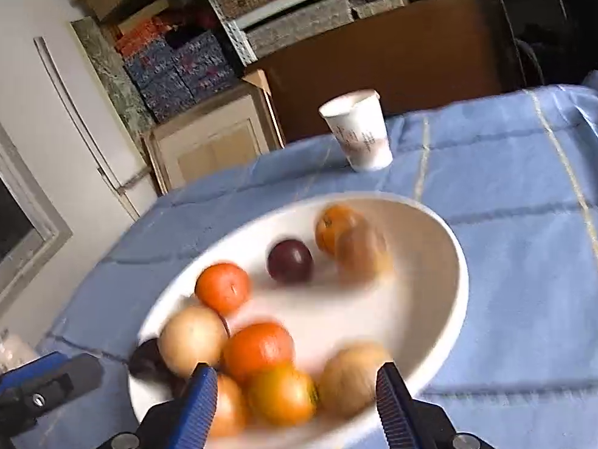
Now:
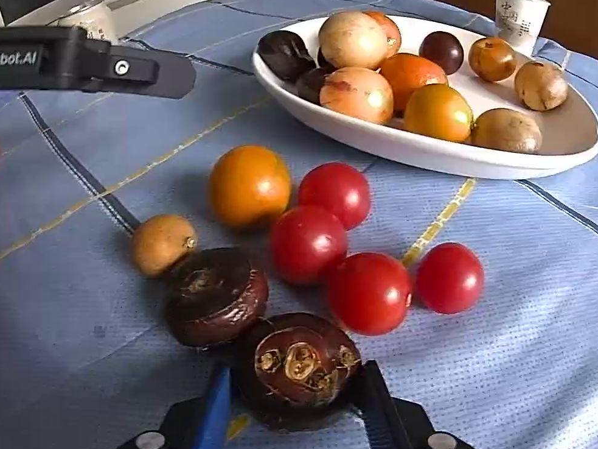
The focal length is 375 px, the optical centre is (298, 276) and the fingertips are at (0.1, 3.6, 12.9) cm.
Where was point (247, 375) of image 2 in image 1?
out of view
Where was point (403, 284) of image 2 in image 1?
out of view
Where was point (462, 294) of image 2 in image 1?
out of view
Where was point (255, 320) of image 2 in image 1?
out of view
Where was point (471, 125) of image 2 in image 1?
[311, 398]
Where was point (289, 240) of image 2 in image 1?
out of view
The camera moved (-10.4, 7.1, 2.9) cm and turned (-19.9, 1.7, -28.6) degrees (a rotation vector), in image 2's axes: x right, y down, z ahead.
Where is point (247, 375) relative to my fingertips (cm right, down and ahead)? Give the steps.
Same point in image 1: out of view, so can't triangulate
Depth by eye: about 11.2 cm
Right of the camera: about -1.6 cm
Down from the camera: about 3.1 cm
Offset = (right, down, depth) - fingertips = (-1.6, 3.1, 11.2) - (0.1, 3.6, 12.9) = (-1.7, -0.5, -1.7) cm
Between the fingers? maybe
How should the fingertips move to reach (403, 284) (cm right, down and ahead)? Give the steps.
Same point in image 1: out of view, so can't triangulate
Depth by eye: about 12.5 cm
Right of the camera = (x - centre x) * depth / focal length = (403 - 298) * 12.5 / 375 = 3.5 cm
Down from the camera = (y - centre y) * depth / focal length = (284 - 276) * 12.5 / 375 = 0.3 cm
Offset = (right, down, depth) - fingertips = (3.5, 0.3, 12.5) - (0.1, 3.6, 12.9) = (3.4, -3.3, -0.4) cm
Between the fingers? no
